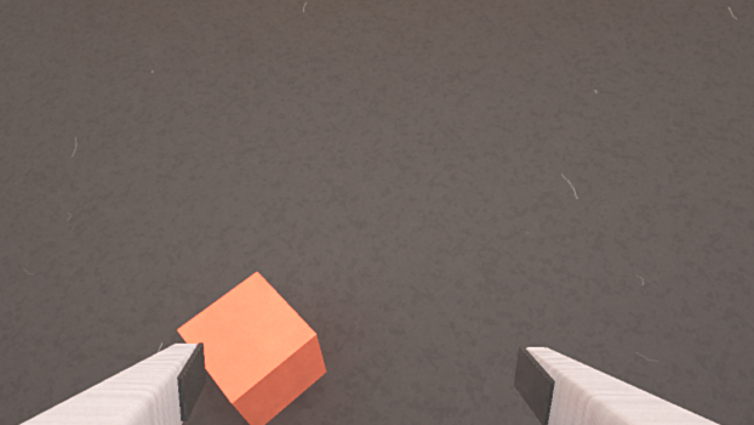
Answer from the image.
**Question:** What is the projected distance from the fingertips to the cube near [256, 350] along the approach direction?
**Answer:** It's 3.0 inches.

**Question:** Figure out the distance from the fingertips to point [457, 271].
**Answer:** approx 6.8 inches

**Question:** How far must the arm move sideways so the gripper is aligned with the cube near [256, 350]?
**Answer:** For the cube near [256, 350]: 1.8 inches to the left.

